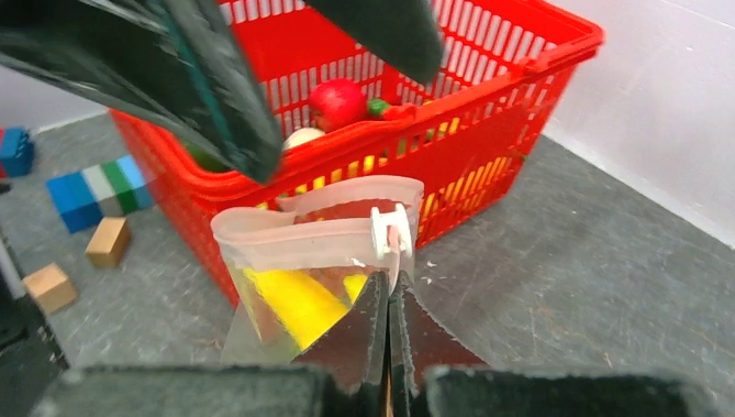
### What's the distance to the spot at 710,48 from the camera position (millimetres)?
571 mm

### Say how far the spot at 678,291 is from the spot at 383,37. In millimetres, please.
557 mm

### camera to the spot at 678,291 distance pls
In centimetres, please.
54.7 cm

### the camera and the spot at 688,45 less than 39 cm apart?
no

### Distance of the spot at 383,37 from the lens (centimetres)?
16.2 cm

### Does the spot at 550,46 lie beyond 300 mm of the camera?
yes

